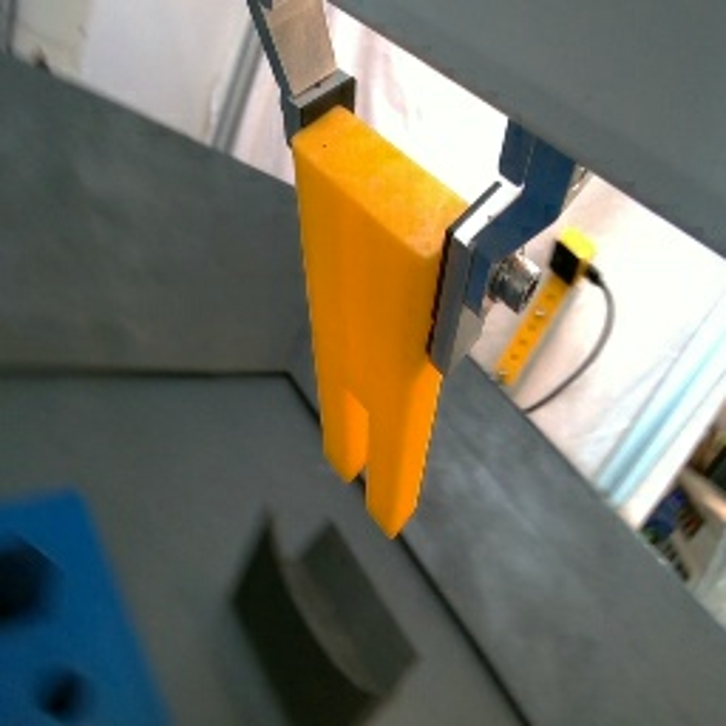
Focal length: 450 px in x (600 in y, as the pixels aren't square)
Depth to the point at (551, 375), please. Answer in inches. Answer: The depth is 25 inches.
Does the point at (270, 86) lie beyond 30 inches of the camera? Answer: yes
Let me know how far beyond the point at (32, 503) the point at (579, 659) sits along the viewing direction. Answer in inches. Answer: Around 8 inches, I think.
